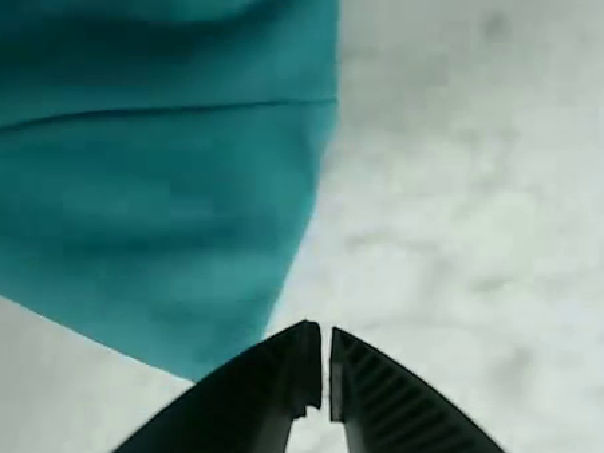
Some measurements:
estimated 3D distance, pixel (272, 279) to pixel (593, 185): 0.09 m.
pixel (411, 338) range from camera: 0.17 m.
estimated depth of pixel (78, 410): 0.19 m.
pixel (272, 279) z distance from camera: 0.17 m.
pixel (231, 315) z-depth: 0.17 m.
